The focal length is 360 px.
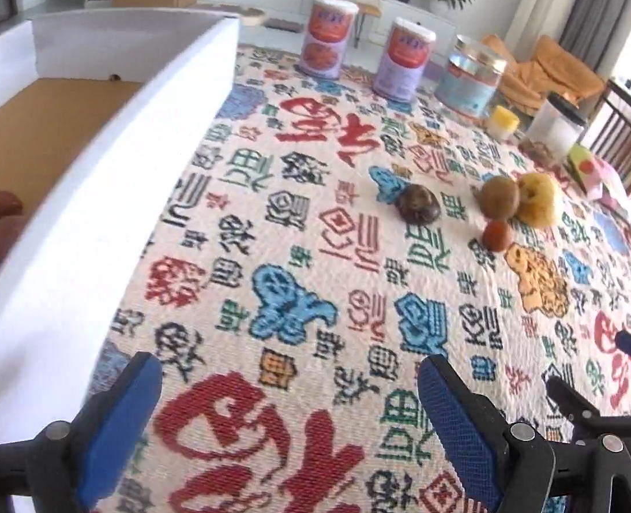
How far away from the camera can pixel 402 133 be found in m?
0.423

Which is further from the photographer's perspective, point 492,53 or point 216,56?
point 492,53

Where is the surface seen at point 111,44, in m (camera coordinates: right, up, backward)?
(-0.243, 0.263, -0.326)

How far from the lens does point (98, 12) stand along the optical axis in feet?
0.960

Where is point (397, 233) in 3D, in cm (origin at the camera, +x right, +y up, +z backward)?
(7.1, 1.9, -30.3)

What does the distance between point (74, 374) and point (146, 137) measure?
0.142 m

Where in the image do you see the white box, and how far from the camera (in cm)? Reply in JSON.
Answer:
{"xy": [73, 236], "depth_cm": 13.1}

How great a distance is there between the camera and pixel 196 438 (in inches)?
6.56

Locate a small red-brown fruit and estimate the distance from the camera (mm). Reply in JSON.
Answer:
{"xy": [498, 236], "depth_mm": 306}

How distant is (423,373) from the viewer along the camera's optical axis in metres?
0.109

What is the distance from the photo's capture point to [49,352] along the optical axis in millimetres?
121

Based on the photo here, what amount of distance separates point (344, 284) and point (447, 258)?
10.8 cm

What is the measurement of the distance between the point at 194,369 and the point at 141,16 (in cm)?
38.3

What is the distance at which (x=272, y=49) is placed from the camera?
523mm

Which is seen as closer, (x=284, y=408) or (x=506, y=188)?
(x=284, y=408)

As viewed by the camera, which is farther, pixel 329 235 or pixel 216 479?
pixel 329 235

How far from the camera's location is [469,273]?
295mm

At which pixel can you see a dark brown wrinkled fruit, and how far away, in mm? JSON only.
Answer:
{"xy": [417, 204], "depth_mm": 305}

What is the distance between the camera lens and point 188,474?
15.3 cm

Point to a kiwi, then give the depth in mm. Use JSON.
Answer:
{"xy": [501, 195], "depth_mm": 334}

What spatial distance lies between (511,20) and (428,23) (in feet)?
2.509

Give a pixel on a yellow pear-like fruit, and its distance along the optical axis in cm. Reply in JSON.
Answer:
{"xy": [539, 199], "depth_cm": 33.3}
